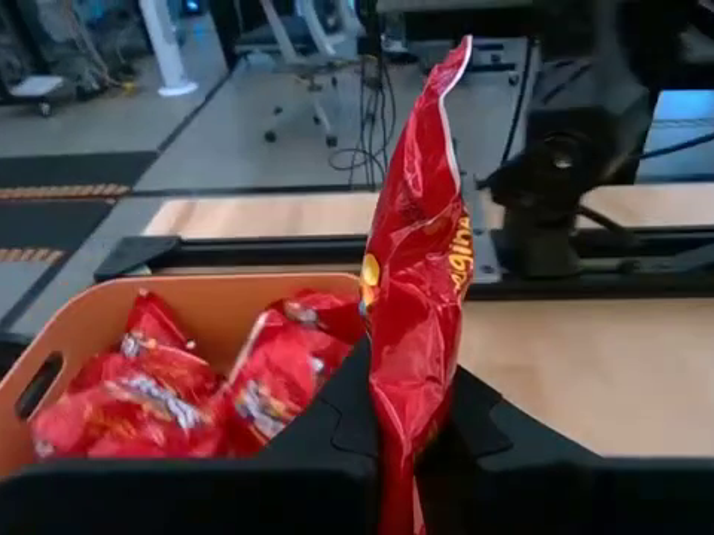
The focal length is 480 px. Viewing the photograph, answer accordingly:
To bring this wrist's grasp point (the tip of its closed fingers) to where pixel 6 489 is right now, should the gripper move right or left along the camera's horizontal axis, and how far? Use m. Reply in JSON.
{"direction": "left", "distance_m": 0.037}

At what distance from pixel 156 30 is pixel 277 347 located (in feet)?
12.696

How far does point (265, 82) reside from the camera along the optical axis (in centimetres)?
355.8

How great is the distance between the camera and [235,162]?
2541mm

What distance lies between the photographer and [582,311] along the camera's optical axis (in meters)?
0.366

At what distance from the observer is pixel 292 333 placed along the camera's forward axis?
255mm

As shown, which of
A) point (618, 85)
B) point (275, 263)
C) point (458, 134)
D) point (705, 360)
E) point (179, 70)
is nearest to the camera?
point (618, 85)

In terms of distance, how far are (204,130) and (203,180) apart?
0.668m

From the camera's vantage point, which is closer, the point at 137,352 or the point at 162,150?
the point at 137,352

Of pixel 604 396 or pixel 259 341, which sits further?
pixel 604 396

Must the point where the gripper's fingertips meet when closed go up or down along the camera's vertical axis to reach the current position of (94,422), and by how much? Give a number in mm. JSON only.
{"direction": "down", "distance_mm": 53}

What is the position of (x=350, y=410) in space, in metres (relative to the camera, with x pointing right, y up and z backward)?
(-0.001, -0.021, -0.069)

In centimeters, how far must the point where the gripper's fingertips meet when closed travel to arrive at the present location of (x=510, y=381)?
23.8

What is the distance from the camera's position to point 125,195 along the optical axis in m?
2.355

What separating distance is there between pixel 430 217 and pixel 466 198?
1.340 ft

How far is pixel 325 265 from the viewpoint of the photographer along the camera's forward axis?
0.443m

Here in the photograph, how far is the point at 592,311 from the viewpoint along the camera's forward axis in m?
0.366

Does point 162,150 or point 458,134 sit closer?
point 458,134

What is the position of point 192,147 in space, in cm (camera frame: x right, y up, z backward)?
(-93.7, 68.1, -274.5)

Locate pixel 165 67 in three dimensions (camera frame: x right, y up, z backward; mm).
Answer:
(-1403, 1467, -3528)

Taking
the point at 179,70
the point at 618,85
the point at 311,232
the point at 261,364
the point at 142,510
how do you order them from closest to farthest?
the point at 142,510, the point at 261,364, the point at 618,85, the point at 311,232, the point at 179,70

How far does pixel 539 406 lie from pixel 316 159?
2.305 m

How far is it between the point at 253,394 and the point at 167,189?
7.745 feet

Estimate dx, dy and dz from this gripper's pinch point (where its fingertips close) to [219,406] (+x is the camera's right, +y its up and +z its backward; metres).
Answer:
(-0.079, -0.049, -0.130)

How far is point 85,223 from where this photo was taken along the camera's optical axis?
2177 millimetres

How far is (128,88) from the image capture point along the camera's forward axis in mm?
3712

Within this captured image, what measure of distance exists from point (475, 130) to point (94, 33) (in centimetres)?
342.3
